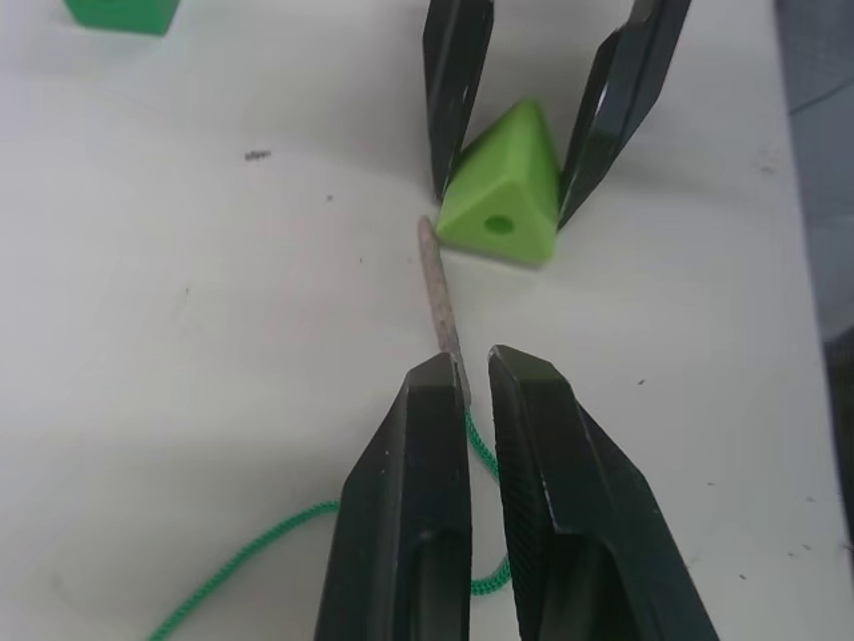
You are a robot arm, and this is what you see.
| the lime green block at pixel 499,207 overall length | 3.9cm |
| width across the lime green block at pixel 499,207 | 2.5cm |
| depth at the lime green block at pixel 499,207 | 12.4cm |
